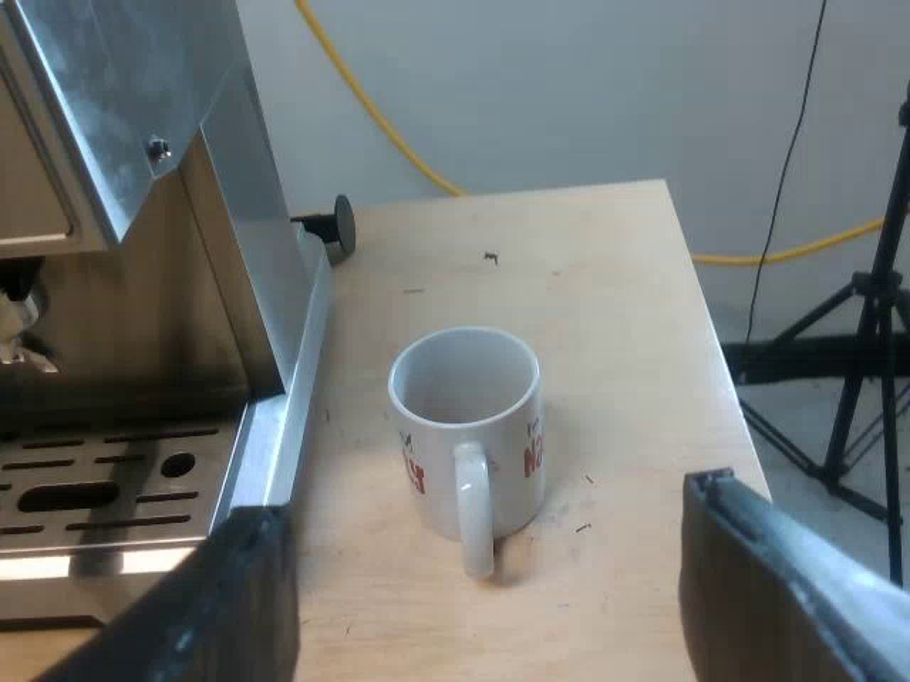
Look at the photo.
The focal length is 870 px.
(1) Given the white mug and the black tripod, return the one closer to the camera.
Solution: white mug
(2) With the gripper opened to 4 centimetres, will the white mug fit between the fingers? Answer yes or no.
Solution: no
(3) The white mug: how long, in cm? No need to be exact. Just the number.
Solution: 14
